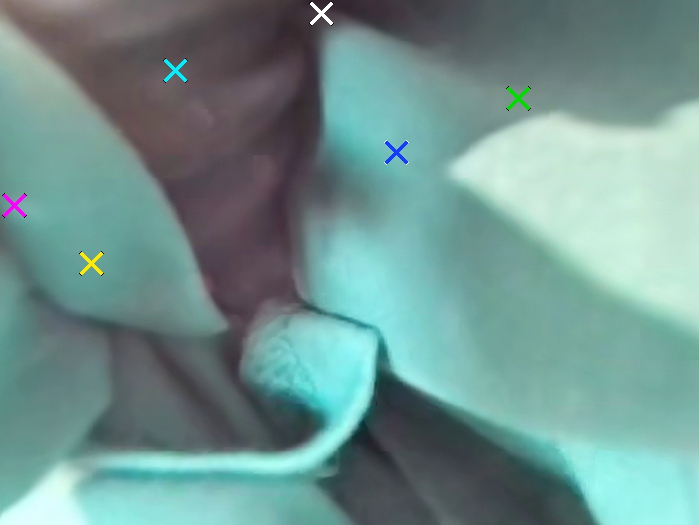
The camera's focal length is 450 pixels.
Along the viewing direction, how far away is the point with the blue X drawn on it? Around 76 mm
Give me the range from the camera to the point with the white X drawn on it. Around 81 mm
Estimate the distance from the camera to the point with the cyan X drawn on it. Around 73 mm
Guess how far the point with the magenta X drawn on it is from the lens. Around 64 mm
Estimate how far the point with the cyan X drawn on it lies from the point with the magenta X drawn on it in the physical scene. Around 31 mm
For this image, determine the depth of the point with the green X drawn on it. Around 73 mm
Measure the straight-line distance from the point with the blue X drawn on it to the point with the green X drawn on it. Around 21 mm
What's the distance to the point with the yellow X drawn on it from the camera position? Around 71 mm
